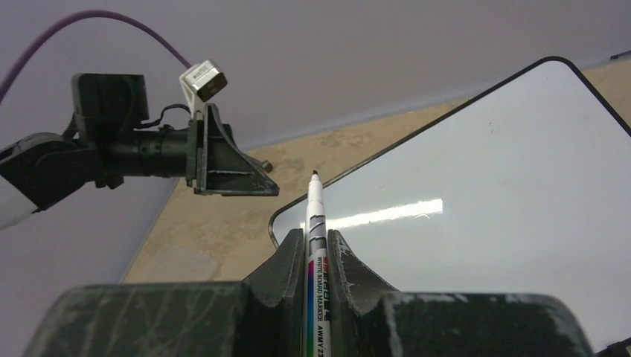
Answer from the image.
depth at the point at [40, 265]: 691 millimeters.
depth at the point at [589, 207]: 345 millimeters.
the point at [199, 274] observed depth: 678 millimeters.
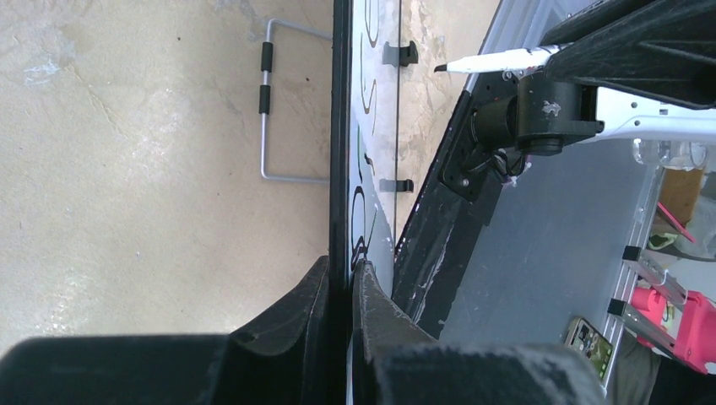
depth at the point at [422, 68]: 445 millimeters.
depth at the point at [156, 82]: 299 millimeters.
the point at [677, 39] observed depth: 160 millimeters.
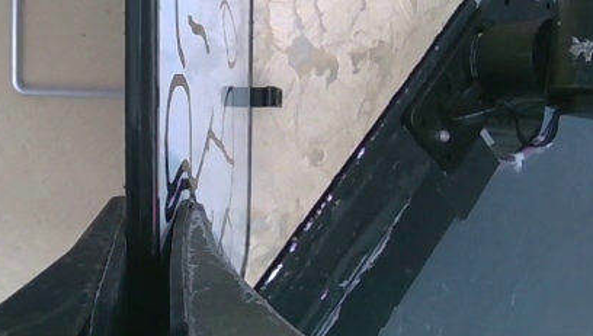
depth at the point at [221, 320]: 81 millimeters.
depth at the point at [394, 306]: 518 millimeters.
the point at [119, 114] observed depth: 368 millimeters.
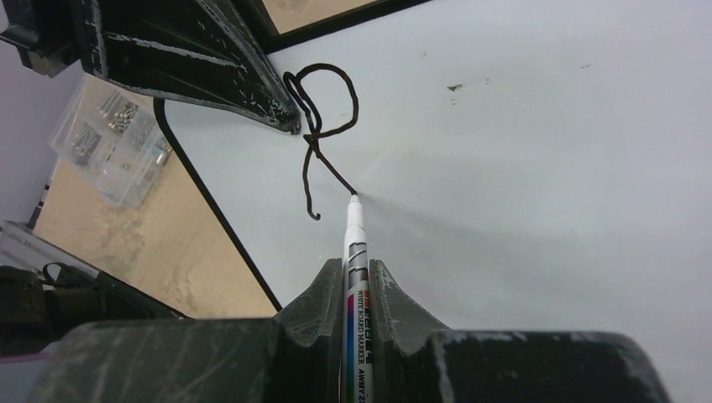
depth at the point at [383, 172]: 180 millimeters.
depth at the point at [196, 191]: 470 millimeters.
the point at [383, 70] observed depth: 151 millimeters.
